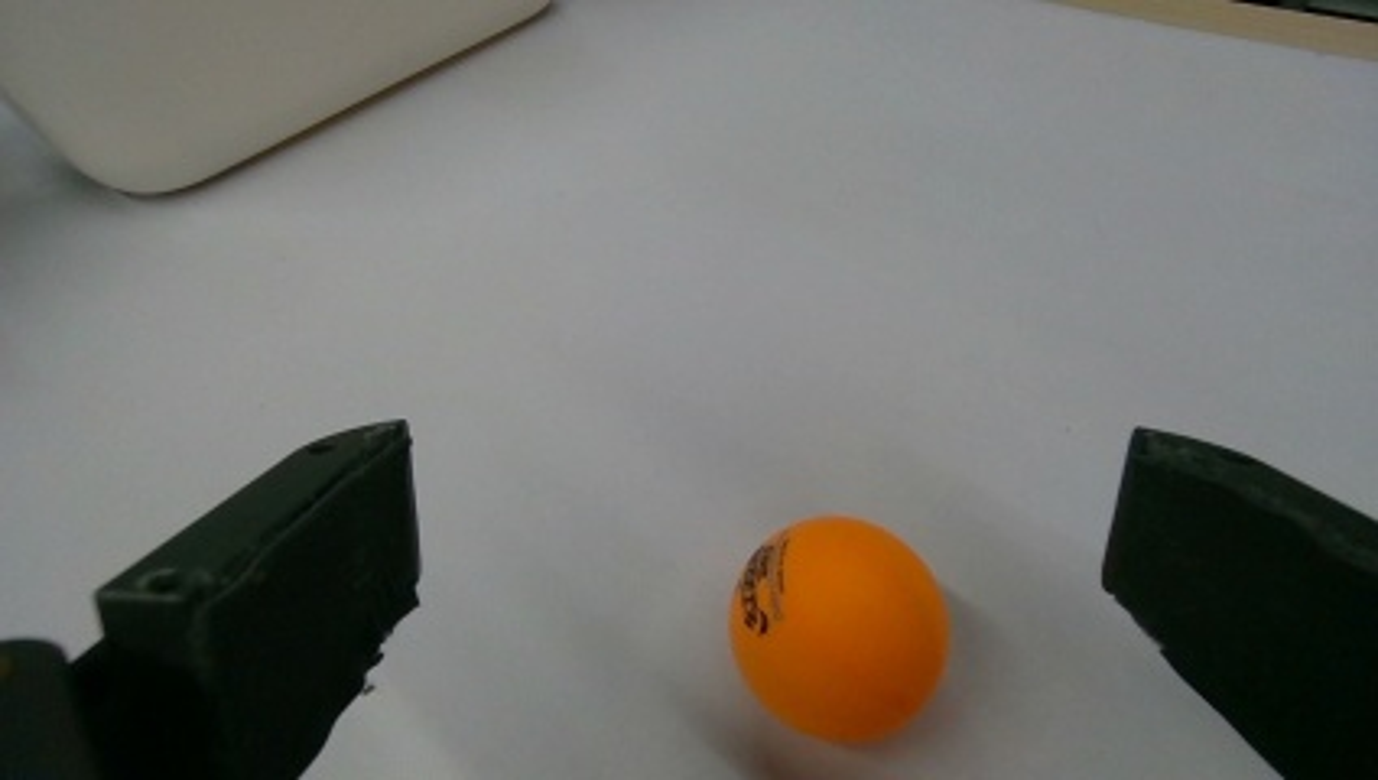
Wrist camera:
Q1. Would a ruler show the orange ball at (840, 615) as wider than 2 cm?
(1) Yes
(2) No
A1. 1

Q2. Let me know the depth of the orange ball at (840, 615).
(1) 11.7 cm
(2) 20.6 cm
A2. 1

